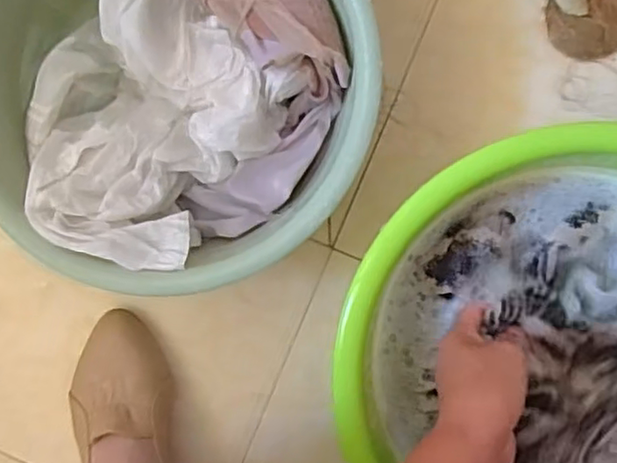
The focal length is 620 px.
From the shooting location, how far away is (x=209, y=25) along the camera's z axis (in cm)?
46.4

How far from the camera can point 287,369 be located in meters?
0.577

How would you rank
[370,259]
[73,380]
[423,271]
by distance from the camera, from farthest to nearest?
[73,380] → [423,271] → [370,259]

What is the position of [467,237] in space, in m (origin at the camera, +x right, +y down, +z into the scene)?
(0.120, 0.003, 0.481)

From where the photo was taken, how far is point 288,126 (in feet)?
1.587

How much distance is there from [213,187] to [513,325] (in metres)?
0.253

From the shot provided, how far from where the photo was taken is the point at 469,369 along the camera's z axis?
0.419 metres

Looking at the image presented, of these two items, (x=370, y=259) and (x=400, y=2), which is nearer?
(x=370, y=259)

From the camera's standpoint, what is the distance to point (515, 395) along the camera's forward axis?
1.347 feet

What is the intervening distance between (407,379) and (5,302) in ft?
1.217

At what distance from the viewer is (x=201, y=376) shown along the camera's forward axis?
59.0 centimetres

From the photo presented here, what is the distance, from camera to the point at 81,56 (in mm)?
465

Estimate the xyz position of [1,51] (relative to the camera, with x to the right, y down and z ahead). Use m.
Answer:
(-0.234, -0.137, 0.452)

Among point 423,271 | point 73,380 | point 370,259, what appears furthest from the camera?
point 73,380

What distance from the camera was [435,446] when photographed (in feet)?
1.269

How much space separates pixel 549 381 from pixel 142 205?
326 mm

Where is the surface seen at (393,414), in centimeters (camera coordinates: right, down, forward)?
(6.6, 14.3, 50.5)

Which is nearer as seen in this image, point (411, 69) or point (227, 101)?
point (227, 101)

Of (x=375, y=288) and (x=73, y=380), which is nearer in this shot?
(x=375, y=288)

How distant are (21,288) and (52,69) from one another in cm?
22.0

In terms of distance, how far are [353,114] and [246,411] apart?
11.71 inches

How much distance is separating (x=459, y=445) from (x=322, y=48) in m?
0.271

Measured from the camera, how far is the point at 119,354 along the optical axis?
21.39 inches
